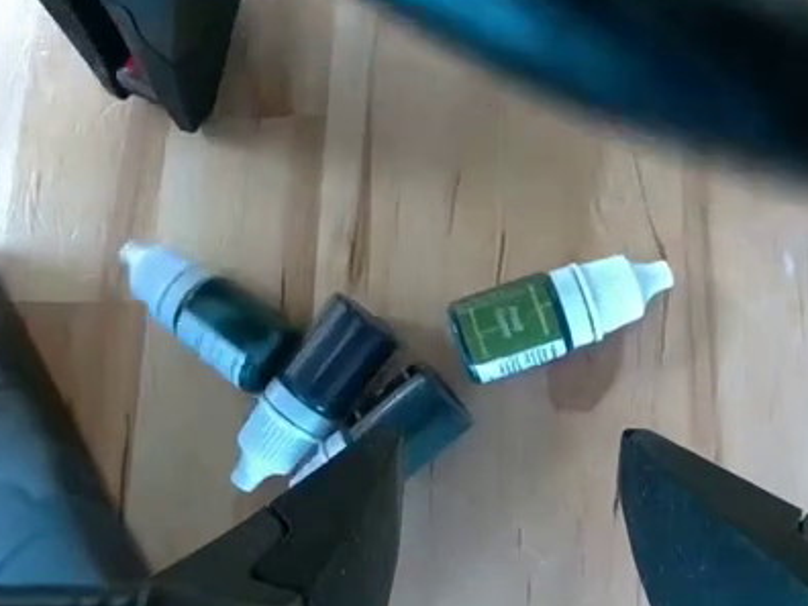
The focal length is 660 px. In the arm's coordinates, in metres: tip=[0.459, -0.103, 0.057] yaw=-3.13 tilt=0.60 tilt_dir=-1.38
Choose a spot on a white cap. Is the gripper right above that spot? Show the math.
White cap: at (166, 276)
Going straight down, the gripper lands at: (531, 474)
Gap right in the picture ≈ -0.085 m
Gap up in the picture ≈ 0.046 m
Picture right, in the arm's axes = (cos(yaw), sin(yaw)) = (cos(-3.13), sin(-3.13)) = (-1.000, -0.012)
Picture up, in the arm's axes = (-sin(yaw), cos(yaw)) = (0.012, -1.000)
Move = gap right · picture right + gap up · picture up = -0.085 · (-1.000, -0.012) + 0.046 · (0.012, -1.000) = (0.086, -0.045) m
Goal = tip + move = (0.459, -0.103) + (0.086, -0.045) = (0.545, -0.148) m
Distance to move = √(0.086² + (-0.045)²) = 0.097 m
Lined up (within 0.02 m)? 0.097 ≥ 0.02, so no
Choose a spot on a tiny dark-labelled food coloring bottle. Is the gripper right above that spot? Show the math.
Tiny dark-labelled food coloring bottle: at (521, 323)
Going straight down, the gripper lands at: (531, 474)
Gap right in the picture ≈ -0.001 m
Gap up in the picture ≈ 0.029 m
Picture right, in the arm's axes = (cos(yaw), sin(yaw)) = (cos(-3.13), sin(-3.13)) = (-1.000, -0.012)
Picture up, in the arm's axes = (-sin(yaw), cos(yaw)) = (0.012, -1.000)
Move = gap right · picture right + gap up · picture up = -0.001 · (-1.000, -0.012) + 0.029 · (0.012, -1.000) = (0.001, -0.029) m
Goal = tip + move = (0.459, -0.103) + (0.001, -0.029) = (0.460, -0.132) m
Distance to move = √(0.001² + (-0.029)²) = 0.029 m
Lined up (within 0.02 m)? 0.029 ≥ 0.02, so no
